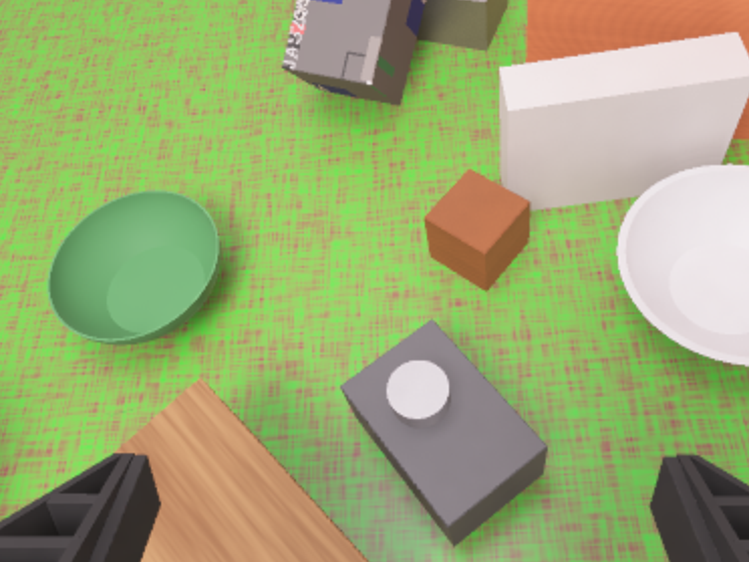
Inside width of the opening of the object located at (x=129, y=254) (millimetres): 79
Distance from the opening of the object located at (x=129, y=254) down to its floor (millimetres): 25
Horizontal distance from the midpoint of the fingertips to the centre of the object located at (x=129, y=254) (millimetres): 198
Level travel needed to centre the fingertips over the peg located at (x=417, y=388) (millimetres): 65
